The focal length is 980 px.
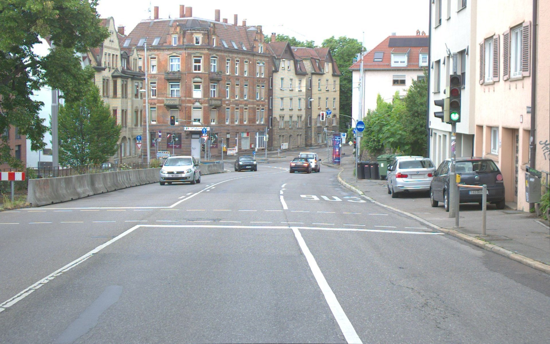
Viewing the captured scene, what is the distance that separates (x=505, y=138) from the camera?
30012 millimetres

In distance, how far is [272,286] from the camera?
39.3 feet

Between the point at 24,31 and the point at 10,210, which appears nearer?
the point at 10,210

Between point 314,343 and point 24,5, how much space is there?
29.1m

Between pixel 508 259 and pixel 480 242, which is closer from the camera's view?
pixel 508 259

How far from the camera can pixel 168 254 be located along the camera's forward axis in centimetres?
1531

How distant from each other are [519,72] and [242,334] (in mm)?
20059

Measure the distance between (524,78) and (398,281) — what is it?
15.6 m

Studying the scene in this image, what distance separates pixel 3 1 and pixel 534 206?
19687 mm

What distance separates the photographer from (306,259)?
49.0 ft

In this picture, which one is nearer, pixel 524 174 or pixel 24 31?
pixel 524 174

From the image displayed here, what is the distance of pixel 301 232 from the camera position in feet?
66.0

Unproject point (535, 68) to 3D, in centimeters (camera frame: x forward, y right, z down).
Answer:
(2502, 668, -254)

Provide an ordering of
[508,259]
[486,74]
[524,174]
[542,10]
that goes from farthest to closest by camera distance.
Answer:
[486,74]
[524,174]
[542,10]
[508,259]

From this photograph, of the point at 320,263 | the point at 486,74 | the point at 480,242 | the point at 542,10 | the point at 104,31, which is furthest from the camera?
the point at 104,31

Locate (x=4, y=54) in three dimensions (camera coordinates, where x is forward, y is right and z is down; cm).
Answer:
(3623, -992, -418)

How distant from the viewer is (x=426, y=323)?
939 cm

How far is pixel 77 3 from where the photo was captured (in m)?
34.9

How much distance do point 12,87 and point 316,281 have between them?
1060 inches

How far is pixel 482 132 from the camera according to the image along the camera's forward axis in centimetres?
3322

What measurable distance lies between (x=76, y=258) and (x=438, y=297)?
19.4 feet

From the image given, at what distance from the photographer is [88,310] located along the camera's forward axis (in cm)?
988

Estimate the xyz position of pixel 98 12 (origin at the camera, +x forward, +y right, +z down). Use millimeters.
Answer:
(37307, -6623, -5890)
